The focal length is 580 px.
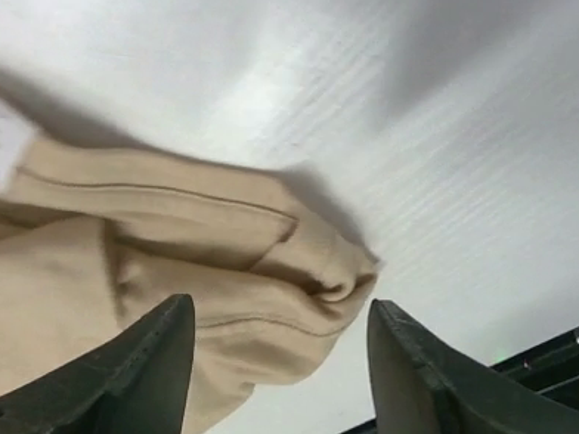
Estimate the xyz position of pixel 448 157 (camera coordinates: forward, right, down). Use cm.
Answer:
(17.8, 4.9, -1.8)

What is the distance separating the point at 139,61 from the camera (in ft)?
0.538

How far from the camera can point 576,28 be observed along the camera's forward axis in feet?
0.480

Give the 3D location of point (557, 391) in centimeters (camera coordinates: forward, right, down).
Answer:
(24.5, 11.5, 7.5)

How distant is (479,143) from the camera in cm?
17.4

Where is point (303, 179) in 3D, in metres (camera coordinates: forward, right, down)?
(0.190, 0.005, -0.012)

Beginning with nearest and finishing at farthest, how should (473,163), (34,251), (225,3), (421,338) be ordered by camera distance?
(421,338)
(225,3)
(473,163)
(34,251)

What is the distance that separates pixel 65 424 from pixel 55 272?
150mm

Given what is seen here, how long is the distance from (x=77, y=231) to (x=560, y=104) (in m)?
0.156

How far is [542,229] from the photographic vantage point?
19.6cm

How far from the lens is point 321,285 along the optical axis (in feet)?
0.686

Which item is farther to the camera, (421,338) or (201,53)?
(201,53)

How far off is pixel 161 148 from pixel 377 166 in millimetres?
68

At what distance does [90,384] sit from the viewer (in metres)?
0.085

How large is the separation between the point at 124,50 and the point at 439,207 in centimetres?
10.9

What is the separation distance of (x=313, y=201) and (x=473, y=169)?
52mm

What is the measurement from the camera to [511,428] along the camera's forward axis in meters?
0.061

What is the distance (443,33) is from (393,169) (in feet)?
0.153

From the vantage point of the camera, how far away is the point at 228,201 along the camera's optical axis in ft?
0.649

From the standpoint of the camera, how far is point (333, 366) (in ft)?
0.883

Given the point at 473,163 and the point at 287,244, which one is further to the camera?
the point at 287,244

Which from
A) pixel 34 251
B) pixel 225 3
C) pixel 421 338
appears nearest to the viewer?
pixel 421 338
